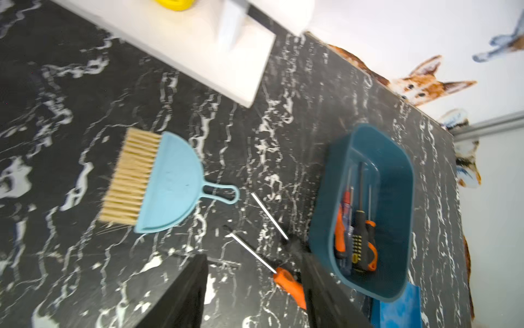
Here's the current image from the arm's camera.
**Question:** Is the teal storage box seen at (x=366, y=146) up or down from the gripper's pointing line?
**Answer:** down

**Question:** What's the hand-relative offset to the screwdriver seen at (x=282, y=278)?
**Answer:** right: 3.8 centimeters; down: 16.9 centimeters; forward: 9.9 centimeters

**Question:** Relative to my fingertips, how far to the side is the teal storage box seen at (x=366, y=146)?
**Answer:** right: 21.8 centimeters

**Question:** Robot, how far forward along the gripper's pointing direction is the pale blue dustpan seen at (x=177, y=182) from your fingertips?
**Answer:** around 14.2 centimeters

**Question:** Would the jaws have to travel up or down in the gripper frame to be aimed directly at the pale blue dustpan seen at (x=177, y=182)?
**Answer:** down

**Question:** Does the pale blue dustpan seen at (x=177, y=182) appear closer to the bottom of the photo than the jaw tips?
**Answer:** no

